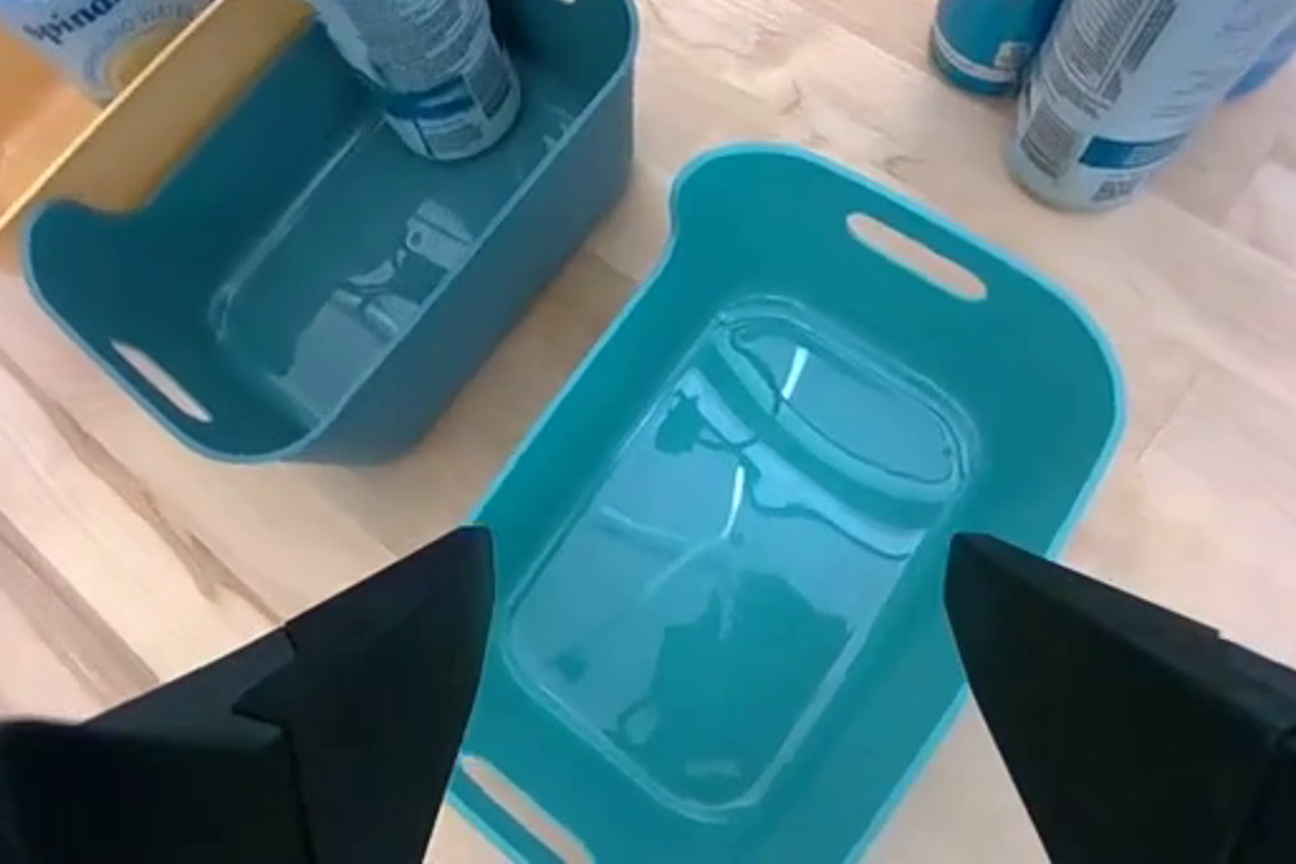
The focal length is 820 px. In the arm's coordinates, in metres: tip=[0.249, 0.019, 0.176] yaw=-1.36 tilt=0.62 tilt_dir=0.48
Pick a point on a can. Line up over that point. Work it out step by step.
Can: at (413, 54)
Going straight down, the gripper lands at: (777, 591)
Gap right in the image ≈ -0.113 m
Gap up in the image ≈ 0.174 m
Image right, in the arm's axes = (cos(yaw), sin(yaw)) = (cos(-1.36), sin(-1.36)) = (0.209, -0.978)
Image up, in the arm's axes = (-sin(yaw), cos(yaw)) = (0.978, 0.209)
Move = gap right × image right + gap up × image up = -0.113 × (0.209, -0.978) + 0.174 × (0.978, 0.209) = (0.147, 0.147) m
Target = tip + move = (0.249, 0.019) + (0.147, 0.147) = (0.396, 0.166) m
Length of the move = √(0.147² + 0.147²) = 0.208 m
Lined up to begin with (within 0.02 m)? 0.208 ≥ 0.02, so no
